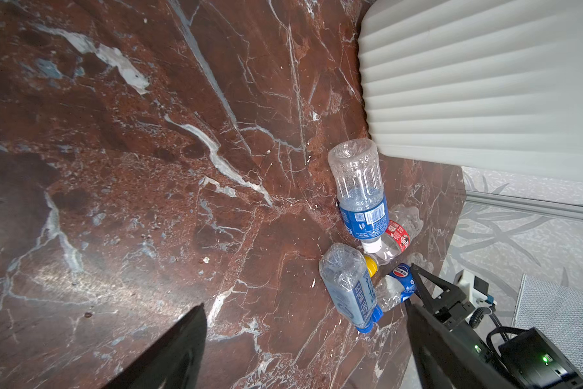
**Question:** Which of the blue-labelled bottle at 353,157 or the blue cap at 377,313 would a ball rolled straight from the camera at constant speed take longer to hit, if aimed at each in turn?
**Answer:** the blue cap

**Question:** Trimming the image from the bottom edge upward, which of the white cap at 371,246 or the blue cap at 377,313 stays visible longer?
**Answer:** the white cap

